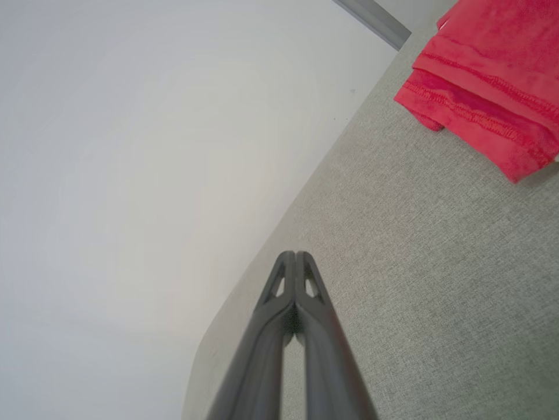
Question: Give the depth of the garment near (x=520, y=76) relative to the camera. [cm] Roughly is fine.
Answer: 15

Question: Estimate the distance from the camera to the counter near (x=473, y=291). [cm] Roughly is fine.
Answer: 16

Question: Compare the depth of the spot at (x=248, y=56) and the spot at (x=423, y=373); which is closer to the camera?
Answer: spot at (x=423, y=373)

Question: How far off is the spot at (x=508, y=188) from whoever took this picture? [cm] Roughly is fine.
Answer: 16

